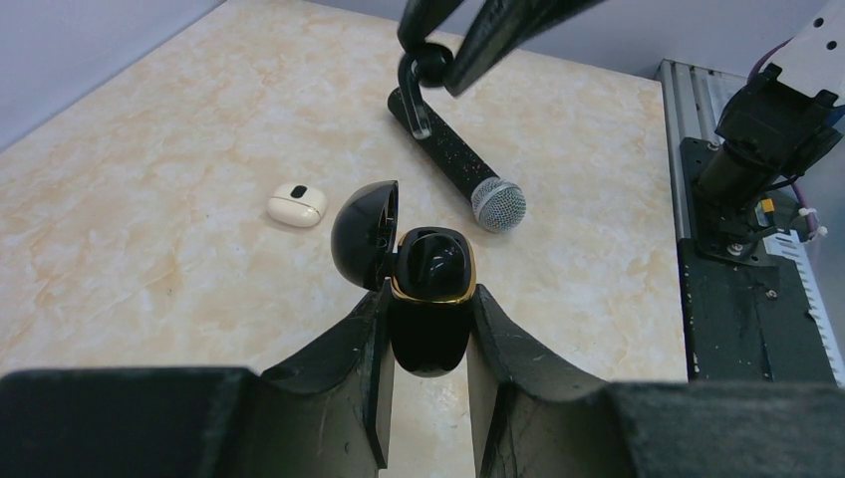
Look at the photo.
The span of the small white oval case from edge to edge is 2.1 inches.
